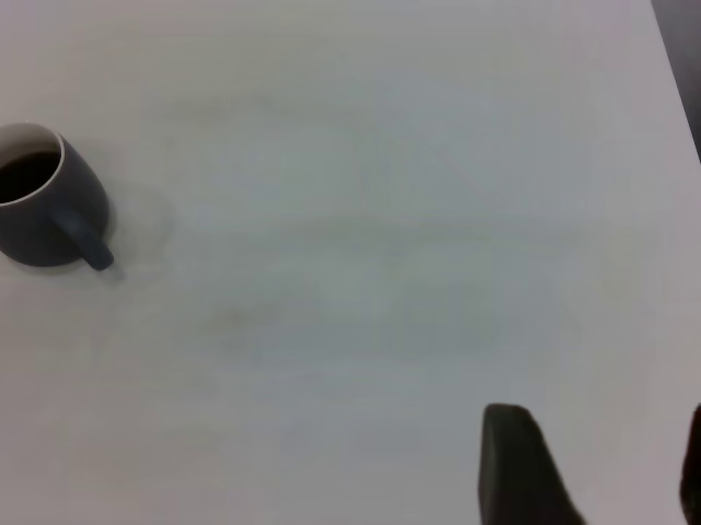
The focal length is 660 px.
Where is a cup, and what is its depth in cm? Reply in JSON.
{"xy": [43, 219], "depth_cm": 48.2}
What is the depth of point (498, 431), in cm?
11.1
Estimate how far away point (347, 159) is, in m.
0.590
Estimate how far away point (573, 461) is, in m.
0.462
